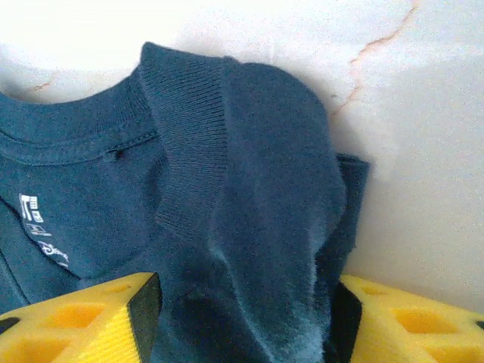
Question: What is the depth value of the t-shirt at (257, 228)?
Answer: Approximately 6.8cm.

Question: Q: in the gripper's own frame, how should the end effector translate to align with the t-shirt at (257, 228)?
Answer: 0.3cm to the right and 3.2cm up in the end effector's frame.

